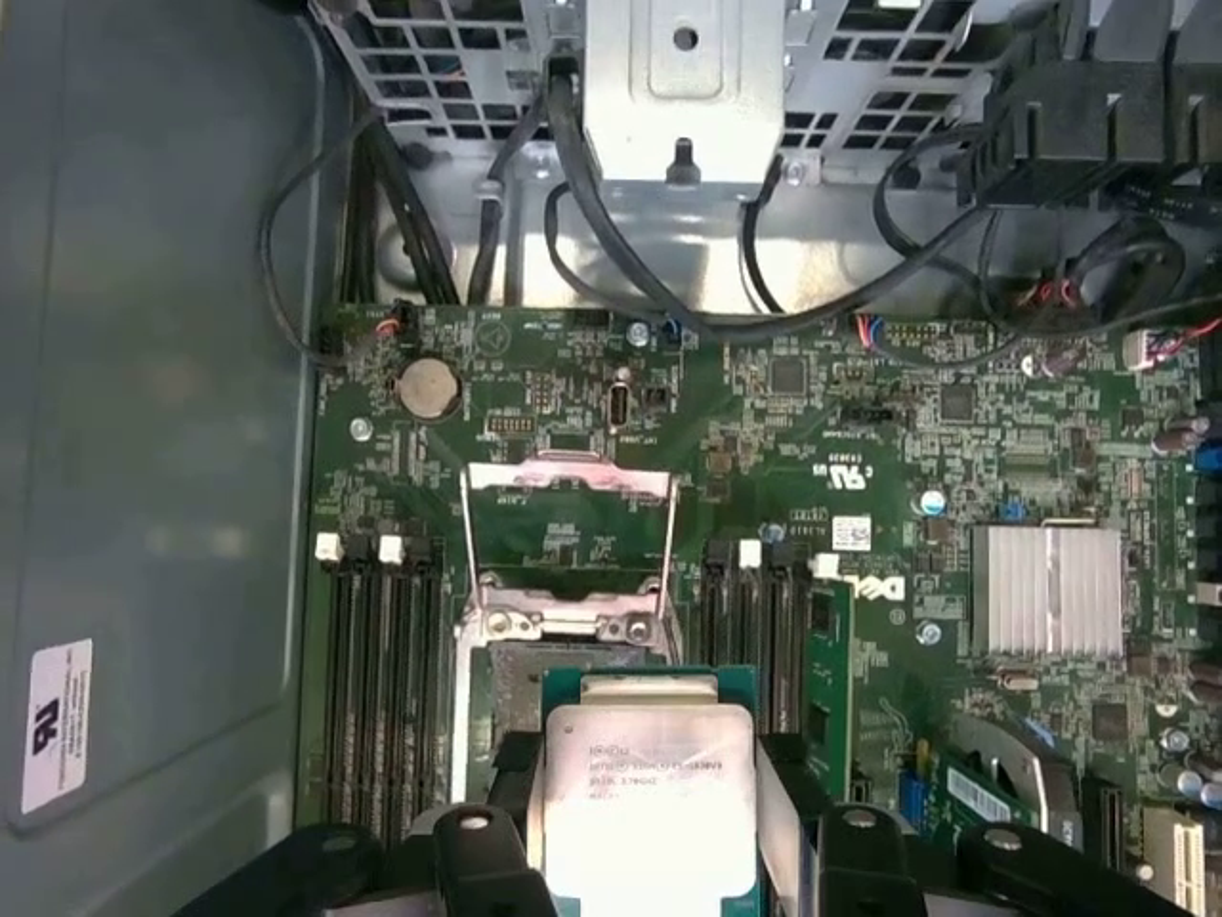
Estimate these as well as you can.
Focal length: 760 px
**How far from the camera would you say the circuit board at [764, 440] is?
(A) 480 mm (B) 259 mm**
B

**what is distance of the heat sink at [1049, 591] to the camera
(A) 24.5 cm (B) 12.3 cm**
A

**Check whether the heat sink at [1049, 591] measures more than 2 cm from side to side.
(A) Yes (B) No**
A

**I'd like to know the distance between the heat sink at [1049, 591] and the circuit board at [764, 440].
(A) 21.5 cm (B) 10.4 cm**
B

